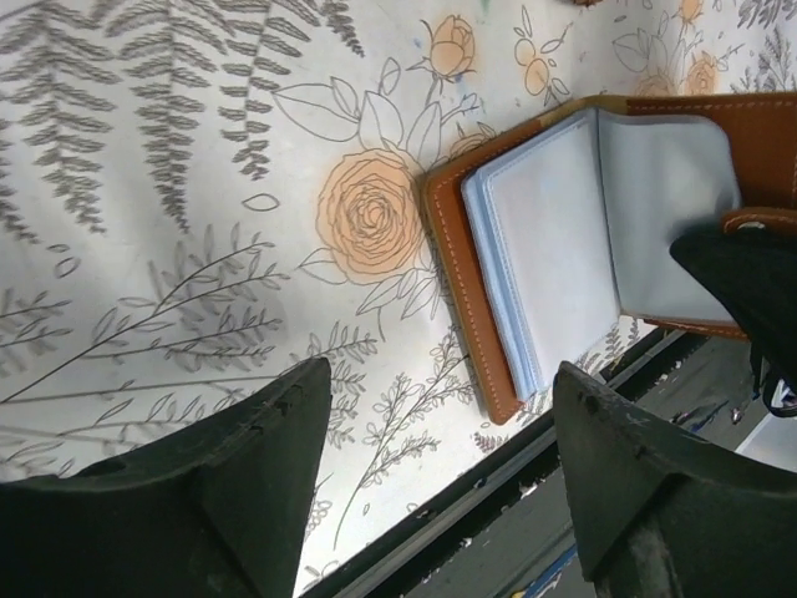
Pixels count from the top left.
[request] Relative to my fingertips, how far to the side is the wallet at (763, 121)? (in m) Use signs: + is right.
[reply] 0.100
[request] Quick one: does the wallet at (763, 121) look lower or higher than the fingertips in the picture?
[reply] higher
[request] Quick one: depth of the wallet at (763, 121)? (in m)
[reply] 0.163
